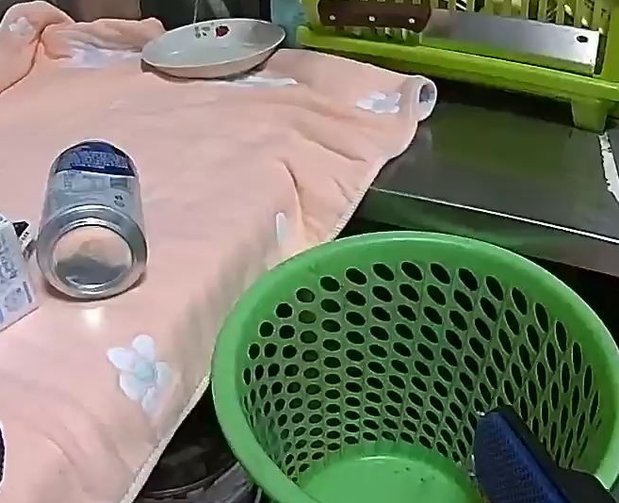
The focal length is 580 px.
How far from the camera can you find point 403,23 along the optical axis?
576mm

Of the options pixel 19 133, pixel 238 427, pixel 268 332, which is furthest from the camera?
pixel 19 133

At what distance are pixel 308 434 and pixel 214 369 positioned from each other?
204 millimetres

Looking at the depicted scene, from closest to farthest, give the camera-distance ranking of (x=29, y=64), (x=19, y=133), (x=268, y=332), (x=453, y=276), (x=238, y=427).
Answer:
(x=238, y=427) < (x=268, y=332) < (x=453, y=276) < (x=19, y=133) < (x=29, y=64)

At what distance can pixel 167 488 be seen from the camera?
0.698m

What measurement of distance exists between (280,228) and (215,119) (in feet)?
0.567

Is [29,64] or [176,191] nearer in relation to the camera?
[176,191]

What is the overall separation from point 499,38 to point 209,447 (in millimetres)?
589

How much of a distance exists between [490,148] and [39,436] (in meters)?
0.464

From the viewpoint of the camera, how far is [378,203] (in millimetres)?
476

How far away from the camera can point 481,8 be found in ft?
1.860

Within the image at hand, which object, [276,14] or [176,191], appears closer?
[176,191]

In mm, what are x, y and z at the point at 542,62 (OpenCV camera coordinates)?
(252, -197, 560)

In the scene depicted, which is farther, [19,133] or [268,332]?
[19,133]

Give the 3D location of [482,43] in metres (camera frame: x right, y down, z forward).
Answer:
(0.188, -0.217, 0.570)

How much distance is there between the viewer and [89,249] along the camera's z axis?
0.314 meters

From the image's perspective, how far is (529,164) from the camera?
20.39 inches

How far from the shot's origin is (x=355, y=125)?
0.530 metres

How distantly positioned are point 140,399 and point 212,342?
0.243 ft

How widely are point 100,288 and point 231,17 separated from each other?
0.623 meters

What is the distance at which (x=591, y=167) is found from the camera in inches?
20.51

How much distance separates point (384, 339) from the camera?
50.2cm

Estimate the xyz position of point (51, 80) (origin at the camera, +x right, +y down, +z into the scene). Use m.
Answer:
(-0.337, -0.229, 0.691)
